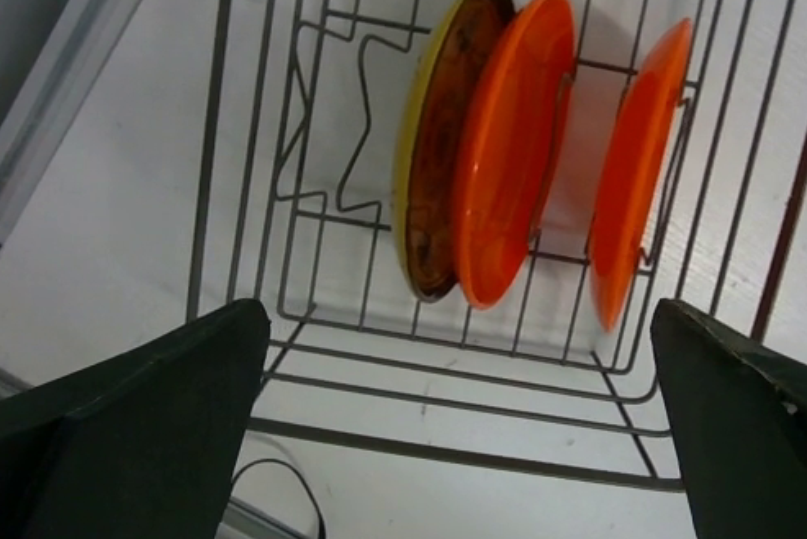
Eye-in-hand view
After a forward step of 0.05m, would the gripper's fingertips sit beyond the orange plate at (509, 169)? Write 1 for yes and 0 for no.
0
Which way — left or right — should the gripper slide to line up with the orange plate at (509, 169)?
right
If the orange plate at (509, 169) marks the destination, how far should the patterned plate at (431, 153) travel left/right, up/down and forward/back as the camera sees it? (Unit: m)
0.031 right; 0.003 down; 0.024 forward
